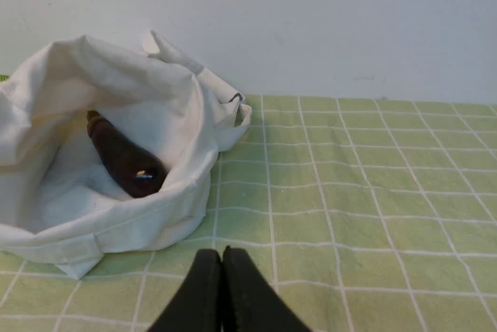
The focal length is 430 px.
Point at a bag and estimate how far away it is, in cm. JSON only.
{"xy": [63, 133], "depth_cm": 41.5}
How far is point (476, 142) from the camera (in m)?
0.484
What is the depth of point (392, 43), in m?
0.515
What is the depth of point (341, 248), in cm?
34.6
